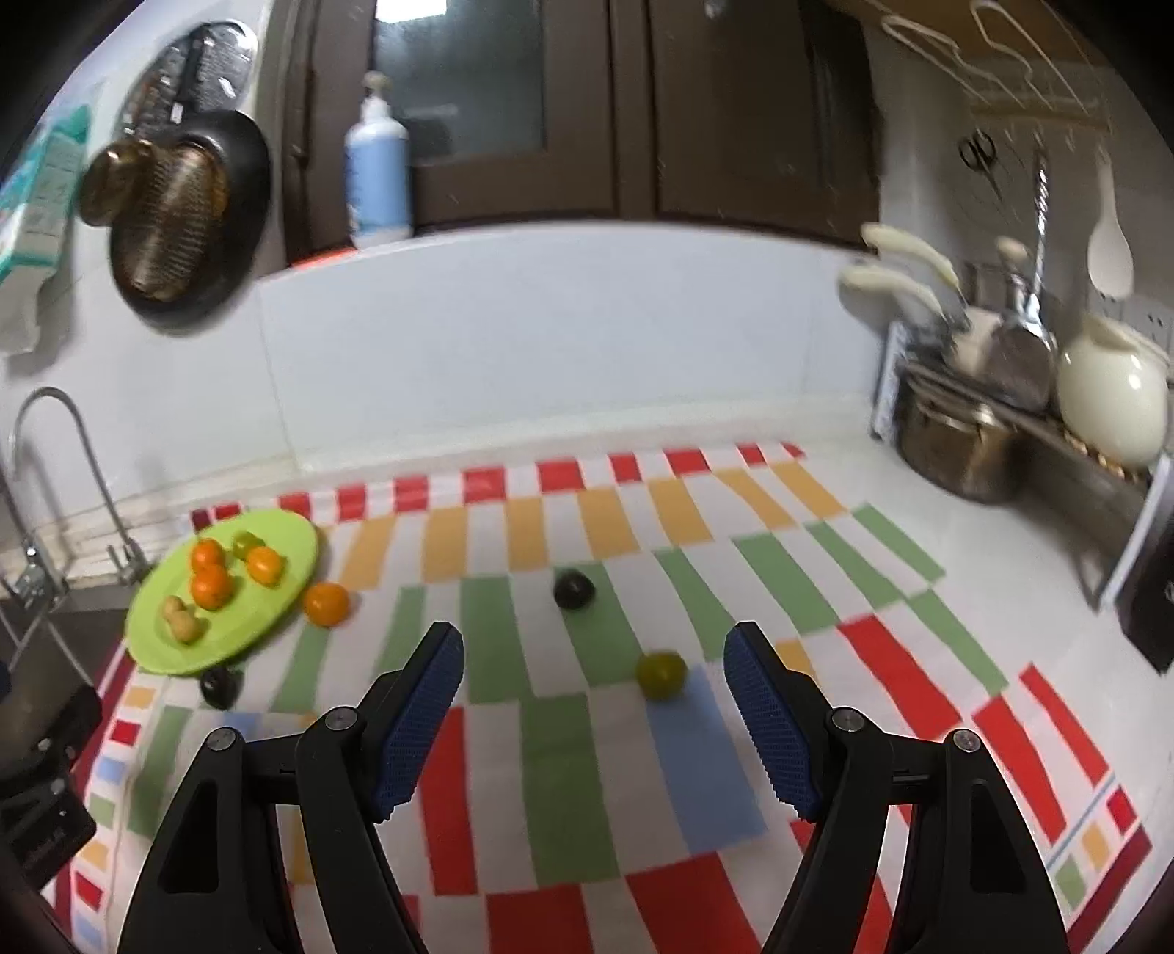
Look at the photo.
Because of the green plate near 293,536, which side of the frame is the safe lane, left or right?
right
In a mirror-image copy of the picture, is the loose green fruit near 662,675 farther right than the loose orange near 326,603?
no
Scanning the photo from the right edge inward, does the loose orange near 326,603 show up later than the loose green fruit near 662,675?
yes
